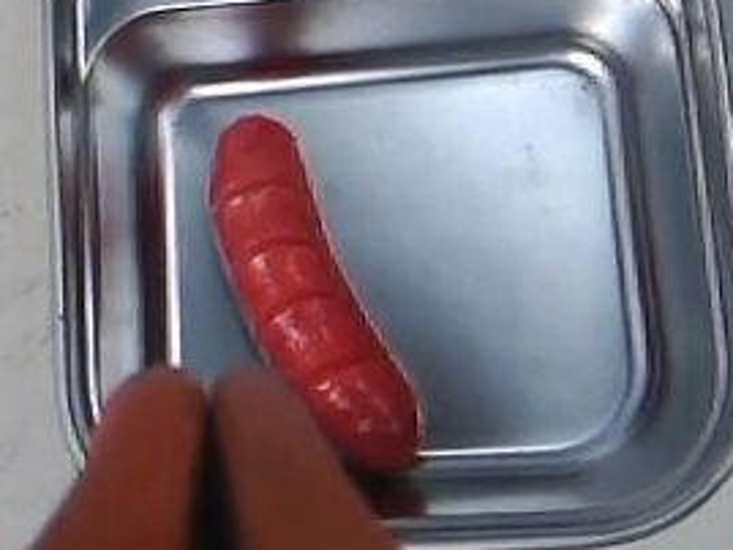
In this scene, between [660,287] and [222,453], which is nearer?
[222,453]

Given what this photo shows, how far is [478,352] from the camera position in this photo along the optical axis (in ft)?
1.155

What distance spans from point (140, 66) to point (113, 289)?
0.189 ft

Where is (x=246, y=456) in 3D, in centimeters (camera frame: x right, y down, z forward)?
(-0.9, 1.3, 10.0)

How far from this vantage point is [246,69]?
13.97 inches

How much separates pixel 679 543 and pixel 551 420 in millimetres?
41

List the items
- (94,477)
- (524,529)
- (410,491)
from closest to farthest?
(94,477), (524,529), (410,491)

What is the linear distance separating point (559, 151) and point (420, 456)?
0.086 meters

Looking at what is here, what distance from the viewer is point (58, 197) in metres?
0.301

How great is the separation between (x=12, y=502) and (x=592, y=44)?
0.192m

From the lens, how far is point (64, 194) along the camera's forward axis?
303 millimetres

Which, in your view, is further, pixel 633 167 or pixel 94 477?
pixel 633 167

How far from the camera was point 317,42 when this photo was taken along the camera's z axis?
0.344 m

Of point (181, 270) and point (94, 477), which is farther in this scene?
point (181, 270)

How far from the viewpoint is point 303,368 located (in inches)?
12.88

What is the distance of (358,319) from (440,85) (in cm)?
6.9

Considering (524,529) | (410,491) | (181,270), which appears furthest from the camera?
(181,270)

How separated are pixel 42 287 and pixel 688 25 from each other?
179 millimetres

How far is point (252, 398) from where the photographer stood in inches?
4.33

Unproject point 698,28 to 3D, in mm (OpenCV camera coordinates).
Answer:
(73, -55, 305)

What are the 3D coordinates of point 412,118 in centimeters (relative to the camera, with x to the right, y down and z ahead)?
(1.2, -4.1, 35.8)

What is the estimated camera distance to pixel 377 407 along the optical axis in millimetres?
326

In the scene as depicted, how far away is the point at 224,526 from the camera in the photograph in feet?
0.330
